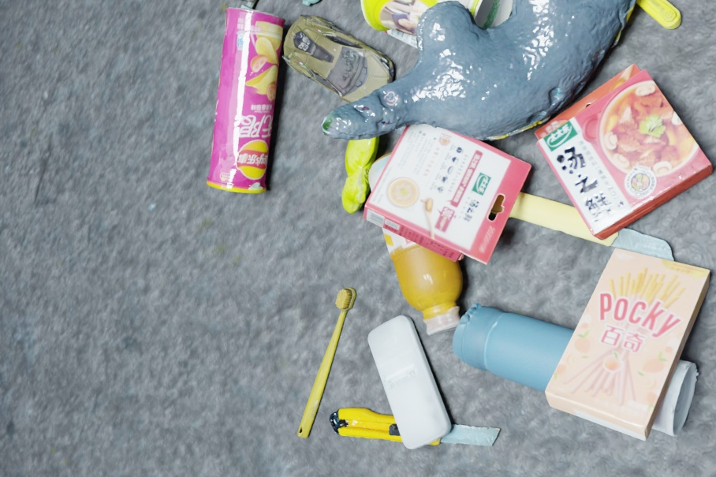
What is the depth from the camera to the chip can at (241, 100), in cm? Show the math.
Opposite edges: (256, 10), (235, 191)
Real size parallel to the image plane ≈ 22.0 cm
Size in pixels = √((256 - 235)² + (191 - 10)²) = 182 px
Focal length ≈ 720 px
Depth = focal length × real size / size in pixels = 720 × 22.0 / 182 = 87.0 cm
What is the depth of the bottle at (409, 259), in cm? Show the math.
Opposite edges: (368, 175), (458, 319)
Real size parallel to the image plane ≈ 17.5 cm
Size in pixels = √((458 - 368)² + (319 - 175)²) = 170 px
Depth = focal length × real size / size in pixels = 720 × 17.5 / 170 = 74.1 cm
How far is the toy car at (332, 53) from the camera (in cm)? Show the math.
Opposite edges: (290, 26), (385, 84)
Real size parallel to the image plane ≈ 12.8 cm
Size in pixels = √((385 - 290)² + (84 - 26)²) = 111 px
Depth = focal length × real size / size in pixels = 720 × 12.8 / 111 = 83.0 cm
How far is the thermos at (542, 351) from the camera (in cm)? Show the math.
Opposite edges: (457, 323), (691, 404)
Real size parallel to the image plane ≈ 22.5 cm
Size in pixels = √((691 - 457)² + (404 - 323)²) = 248 px
Depth = focal length × real size / size in pixels = 720 × 22.5 / 248 = 65.3 cm
